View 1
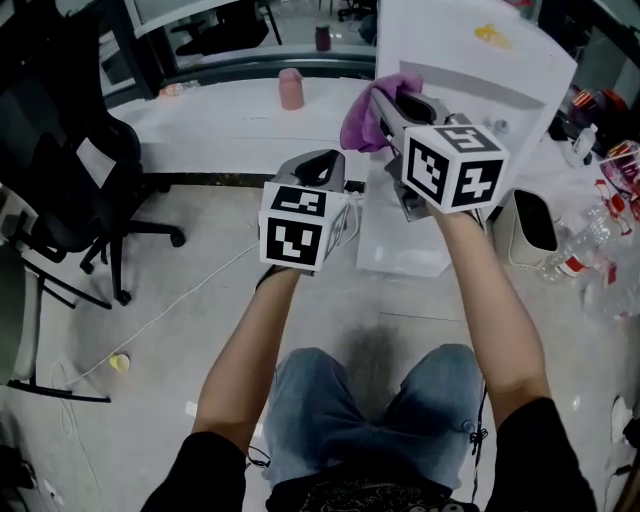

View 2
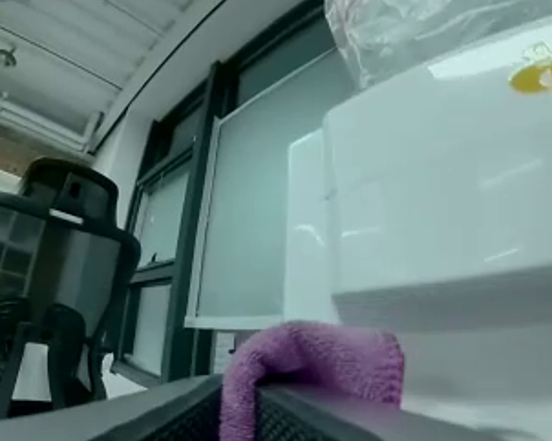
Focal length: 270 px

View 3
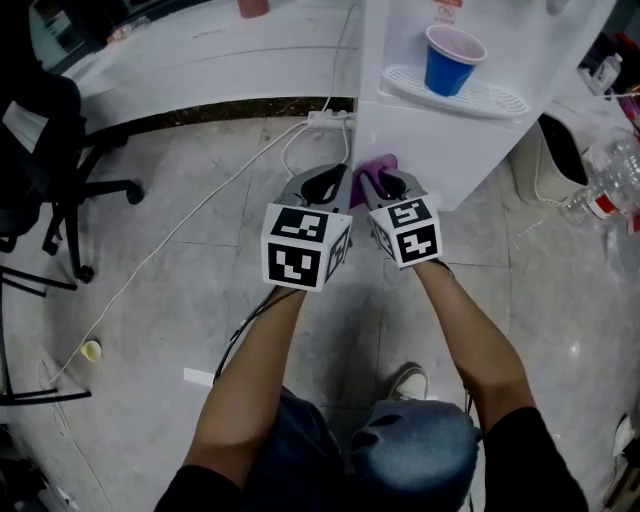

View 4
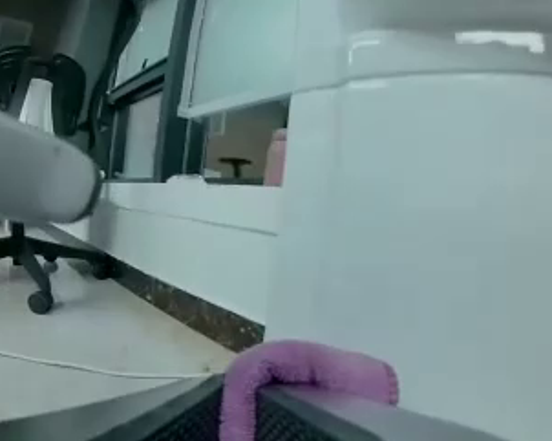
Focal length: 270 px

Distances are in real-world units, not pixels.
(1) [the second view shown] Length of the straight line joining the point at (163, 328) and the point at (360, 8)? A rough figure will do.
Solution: about 1.7 m
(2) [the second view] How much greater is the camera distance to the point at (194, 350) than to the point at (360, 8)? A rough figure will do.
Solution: about 0.9 m
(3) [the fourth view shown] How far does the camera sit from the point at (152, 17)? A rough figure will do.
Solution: about 1.5 m
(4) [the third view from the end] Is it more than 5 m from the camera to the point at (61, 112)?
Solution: no
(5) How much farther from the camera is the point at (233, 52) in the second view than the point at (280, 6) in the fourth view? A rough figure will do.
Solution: 0.8 m
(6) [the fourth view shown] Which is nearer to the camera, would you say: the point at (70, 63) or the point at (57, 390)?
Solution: the point at (57, 390)
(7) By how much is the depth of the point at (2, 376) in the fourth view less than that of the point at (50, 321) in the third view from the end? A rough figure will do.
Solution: 0.3 m
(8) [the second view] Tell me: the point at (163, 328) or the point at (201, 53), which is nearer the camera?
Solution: the point at (163, 328)
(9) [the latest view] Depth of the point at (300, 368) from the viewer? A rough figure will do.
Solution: about 0.1 m
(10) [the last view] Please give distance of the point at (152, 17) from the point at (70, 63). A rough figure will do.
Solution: about 1.2 m
